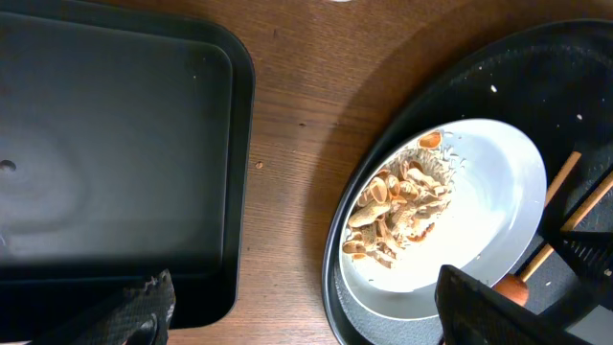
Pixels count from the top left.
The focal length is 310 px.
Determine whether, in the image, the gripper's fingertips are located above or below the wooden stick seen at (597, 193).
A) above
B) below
B

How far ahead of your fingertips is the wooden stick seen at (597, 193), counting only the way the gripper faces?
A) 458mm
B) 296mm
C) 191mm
C

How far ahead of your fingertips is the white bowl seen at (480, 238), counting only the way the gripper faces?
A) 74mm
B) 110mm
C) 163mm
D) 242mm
C

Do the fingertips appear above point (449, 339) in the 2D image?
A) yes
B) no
A

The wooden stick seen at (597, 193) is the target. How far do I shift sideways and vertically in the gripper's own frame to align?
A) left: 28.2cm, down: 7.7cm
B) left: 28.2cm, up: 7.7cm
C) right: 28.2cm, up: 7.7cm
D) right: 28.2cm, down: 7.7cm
D

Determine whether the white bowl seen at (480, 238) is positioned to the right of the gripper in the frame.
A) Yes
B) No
A

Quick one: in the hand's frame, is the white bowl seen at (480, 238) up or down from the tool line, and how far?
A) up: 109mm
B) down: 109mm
B

